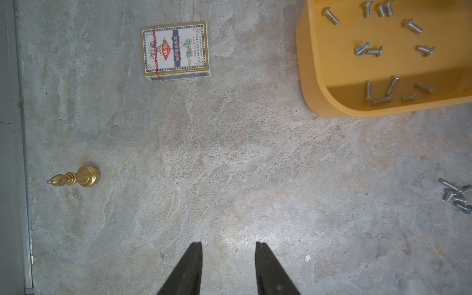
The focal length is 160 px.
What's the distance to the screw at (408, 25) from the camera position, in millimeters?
214 millimeters
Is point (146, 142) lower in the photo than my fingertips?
no
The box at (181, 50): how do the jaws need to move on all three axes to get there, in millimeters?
left: 63 millimeters / up: 104 millimeters / forward: 183 millimeters
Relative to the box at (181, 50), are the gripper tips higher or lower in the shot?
lower
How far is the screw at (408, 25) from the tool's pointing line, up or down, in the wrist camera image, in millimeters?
up: 131 millimeters
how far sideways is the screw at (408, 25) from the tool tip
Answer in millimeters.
right: 231 millimeters
